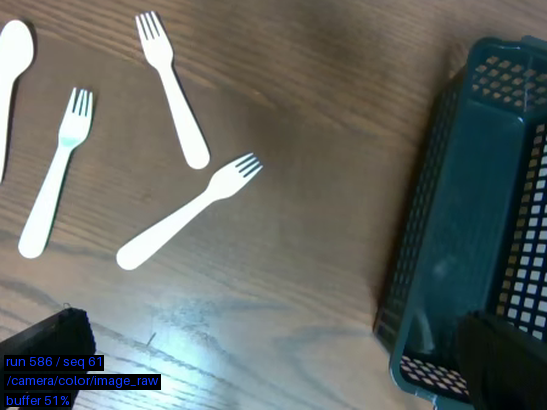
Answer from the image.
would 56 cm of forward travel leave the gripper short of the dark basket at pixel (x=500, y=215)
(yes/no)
No.
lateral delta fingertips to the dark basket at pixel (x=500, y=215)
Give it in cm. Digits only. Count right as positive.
23.3
